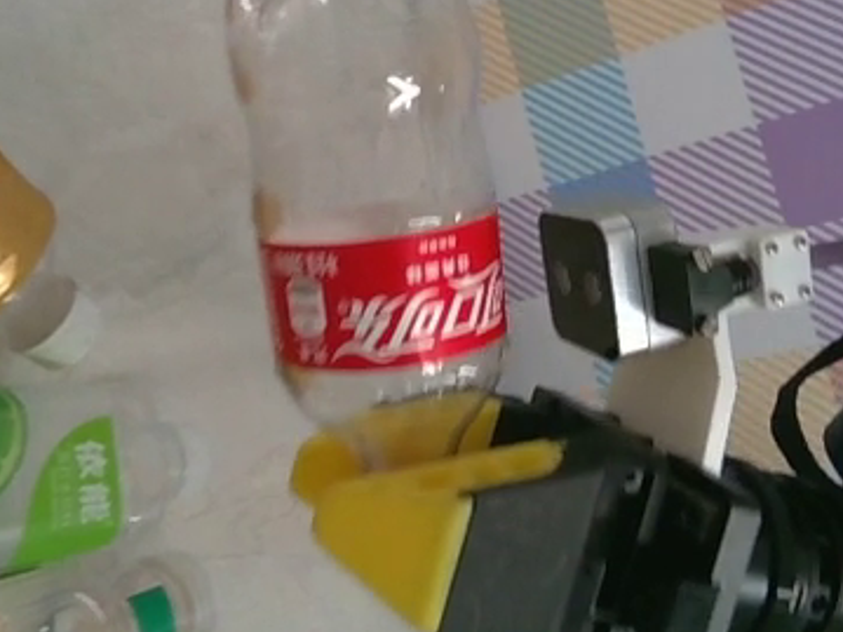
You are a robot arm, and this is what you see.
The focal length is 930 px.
Which vertical rule-of-thirds line is the green label at pixel (73, 515) nearer to: left or right? -> left
For an observer opposite the camera and looking at it, does the red-labelled bottle at pixel (351, 48) appear to the right of the green label at pixel (73, 515)? -> no
